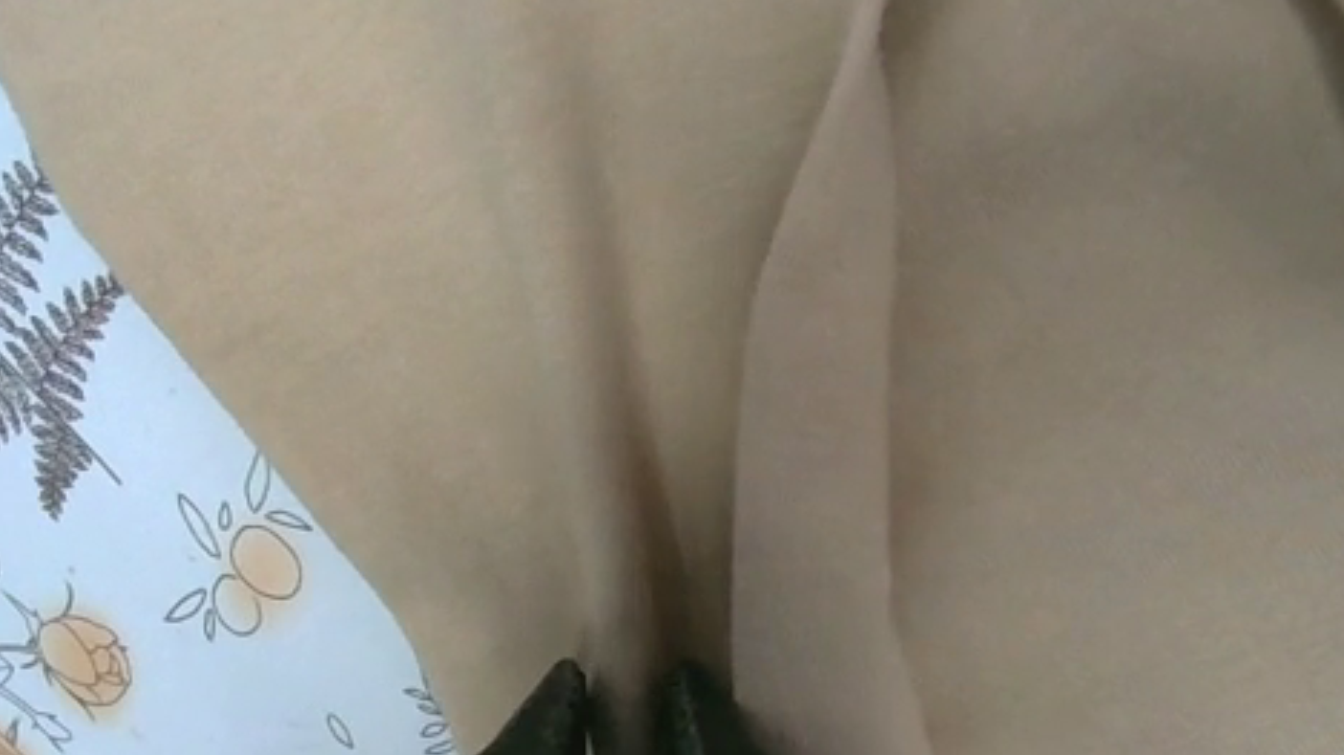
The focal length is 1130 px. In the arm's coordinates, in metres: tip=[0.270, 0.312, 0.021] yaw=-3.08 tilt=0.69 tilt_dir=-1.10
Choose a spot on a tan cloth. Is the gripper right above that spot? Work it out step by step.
Tan cloth: at (900, 279)
Spot straight below the gripper: (625, 683)
Offset right in the picture ~ 0.033 m
Offset up in the picture ~ 0.052 m
Picture right, in the arm's axes = (cos(yaw), sin(yaw)) = (cos(-3.08), sin(-3.08)) = (-0.998, -0.062)
Picture up, in the arm's axes = (-sin(yaw), cos(yaw)) = (0.062, -0.998)
Move = offset right * picture right + offset up * picture up = 0.033 * (-0.998, -0.062) + 0.052 * (0.062, -0.998) = (-0.030, -0.054) m
Goal = tip + move = (0.270, 0.312) + (-0.030, -0.054) = (0.240, 0.258) m
Distance to move = sqrt((-0.030)**2 + (-0.054)**2) = 0.062 m
Lined up (within 0.02 m)? 0.062 >= 0.02, so no
